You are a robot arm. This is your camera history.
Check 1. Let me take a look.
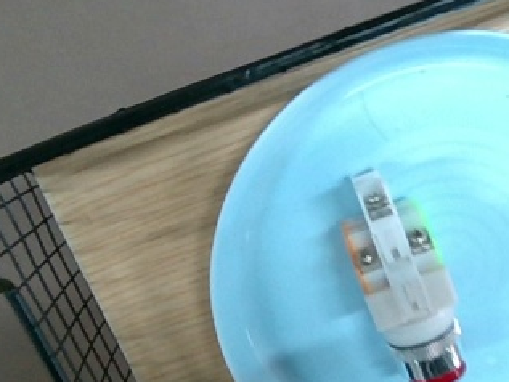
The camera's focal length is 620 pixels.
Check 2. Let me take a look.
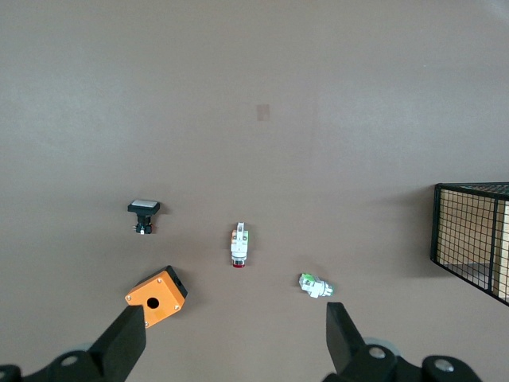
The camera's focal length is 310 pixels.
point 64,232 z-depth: 0.591 m
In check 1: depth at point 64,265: 0.413 m
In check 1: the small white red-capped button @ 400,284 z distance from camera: 0.209 m
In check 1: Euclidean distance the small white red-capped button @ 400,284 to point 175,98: 0.103 m
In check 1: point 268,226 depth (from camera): 0.241 m
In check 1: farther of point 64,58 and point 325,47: Point 64,58
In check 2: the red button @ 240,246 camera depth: 0.562 m
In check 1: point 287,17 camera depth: 0.378 m
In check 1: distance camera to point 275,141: 0.226 m
